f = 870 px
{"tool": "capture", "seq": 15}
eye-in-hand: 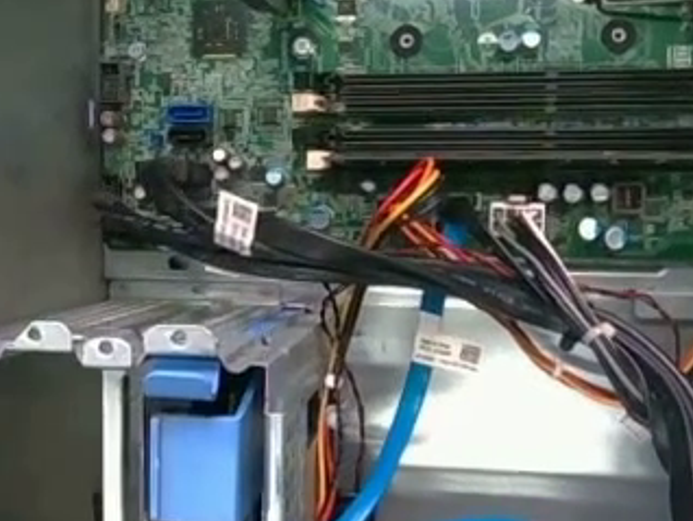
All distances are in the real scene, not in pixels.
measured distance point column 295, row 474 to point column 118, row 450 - 0.05 meters
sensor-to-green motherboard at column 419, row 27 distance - 0.33 meters
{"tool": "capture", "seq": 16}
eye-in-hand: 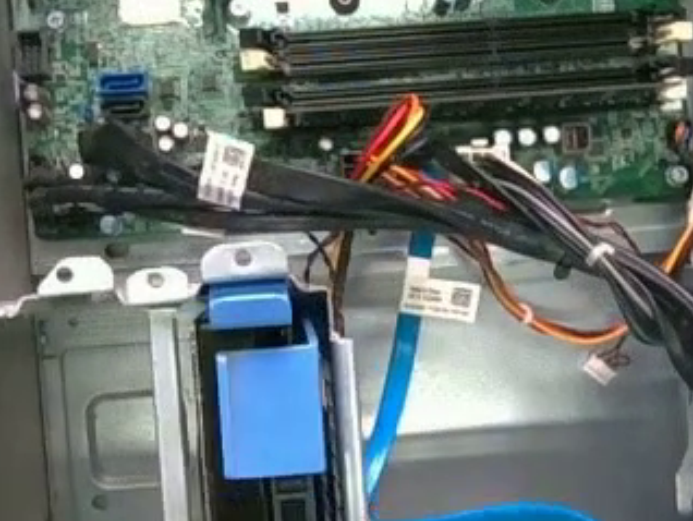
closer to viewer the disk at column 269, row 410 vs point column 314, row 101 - the disk at column 269, row 410
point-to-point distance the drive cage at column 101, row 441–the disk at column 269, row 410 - 0.17 meters
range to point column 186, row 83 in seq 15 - 0.34 meters
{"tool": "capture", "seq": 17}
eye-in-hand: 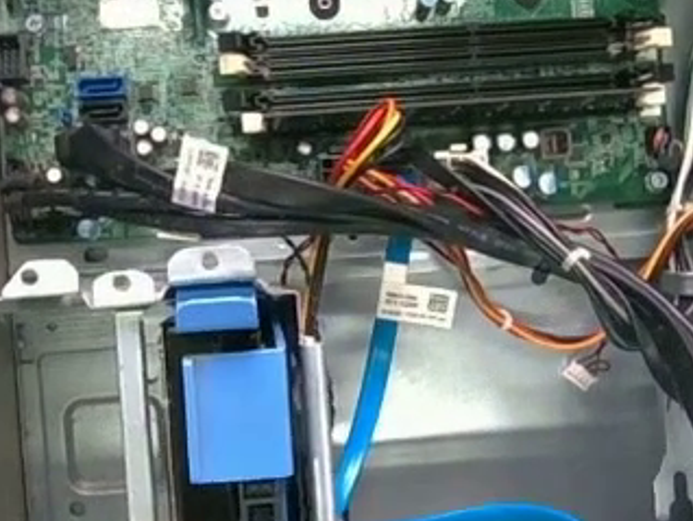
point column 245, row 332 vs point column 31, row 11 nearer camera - point column 245, row 332
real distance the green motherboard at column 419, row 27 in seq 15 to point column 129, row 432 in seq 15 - 0.19 meters
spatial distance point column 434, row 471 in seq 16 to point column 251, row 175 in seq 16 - 0.15 meters
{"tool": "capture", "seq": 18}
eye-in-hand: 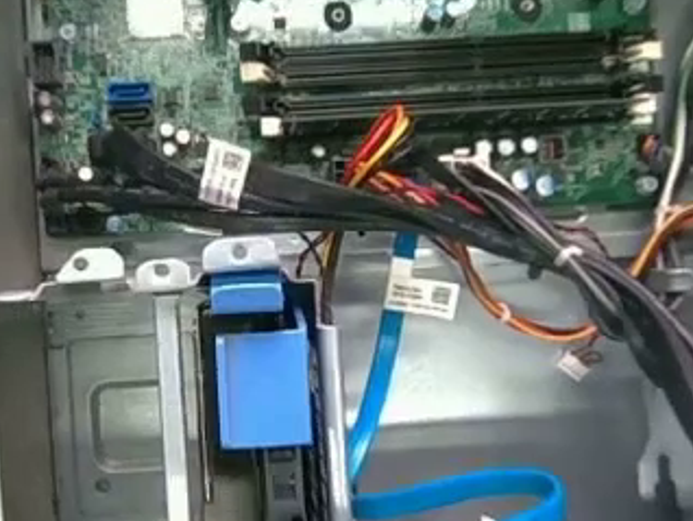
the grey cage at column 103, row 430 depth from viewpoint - 0.34 meters
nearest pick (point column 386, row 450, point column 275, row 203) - point column 275, row 203
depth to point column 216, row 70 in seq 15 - 0.33 meters
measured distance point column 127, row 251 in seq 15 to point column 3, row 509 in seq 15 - 0.12 meters
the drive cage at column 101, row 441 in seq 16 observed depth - 0.32 meters
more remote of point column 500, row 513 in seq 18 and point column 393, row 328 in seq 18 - point column 500, row 513 in seq 18
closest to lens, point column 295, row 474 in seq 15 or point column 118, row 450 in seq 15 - point column 118, row 450 in seq 15
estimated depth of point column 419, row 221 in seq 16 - 0.26 meters
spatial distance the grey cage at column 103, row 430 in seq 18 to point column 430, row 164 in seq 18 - 0.17 meters
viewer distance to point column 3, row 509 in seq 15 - 0.26 meters
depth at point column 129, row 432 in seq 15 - 0.21 meters
